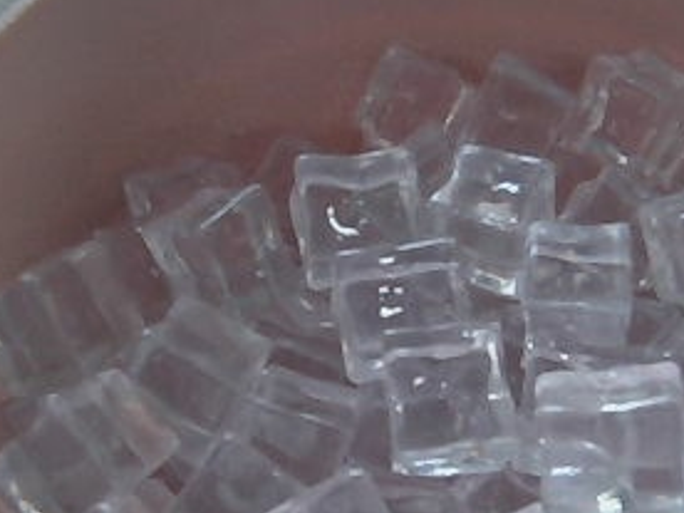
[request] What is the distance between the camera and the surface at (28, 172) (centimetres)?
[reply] Looks like 24.3 cm.
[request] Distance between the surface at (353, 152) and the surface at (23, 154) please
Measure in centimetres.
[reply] 7.7 cm or so.
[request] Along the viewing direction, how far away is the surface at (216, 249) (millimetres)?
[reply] Estimated at 251 mm.
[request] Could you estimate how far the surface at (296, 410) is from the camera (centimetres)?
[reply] That's 22.7 cm.
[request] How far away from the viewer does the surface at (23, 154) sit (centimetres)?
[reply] Roughly 24.1 cm.
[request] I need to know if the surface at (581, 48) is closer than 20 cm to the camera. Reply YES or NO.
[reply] NO.
